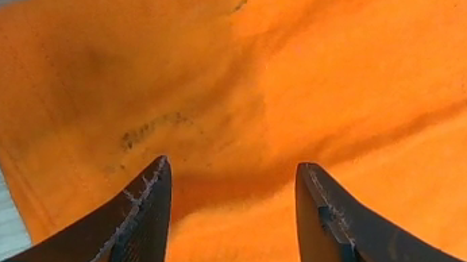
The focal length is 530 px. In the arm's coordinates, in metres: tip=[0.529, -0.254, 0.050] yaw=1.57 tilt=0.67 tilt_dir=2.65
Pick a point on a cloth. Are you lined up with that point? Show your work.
Cloth: at (446, 30)
Spot straight below the gripper: (207, 135)
Error right in the picture: about 0.090 m
Error up in the picture: about 0.031 m
Picture right, in the arm's axes = (cos(yaw), sin(yaw)) = (cos(1.57), sin(1.57)) = (0.001, 1.000)
Picture up, in the arm's axes = (-sin(yaw), cos(yaw)) = (-1.000, 0.001)
Move = error right * picture right + error up * picture up = 0.090 * (0.001, 1.000) + 0.031 * (-1.000, 0.001) = (-0.031, 0.090) m
Goal = tip + move = (0.529, -0.254) + (-0.031, 0.090) = (0.498, -0.164) m
Distance to move = sqrt((-0.031)^2 + 0.090^2) = 0.095 m
Lined up (within 0.02 m)? 0.095 >= 0.02, so no
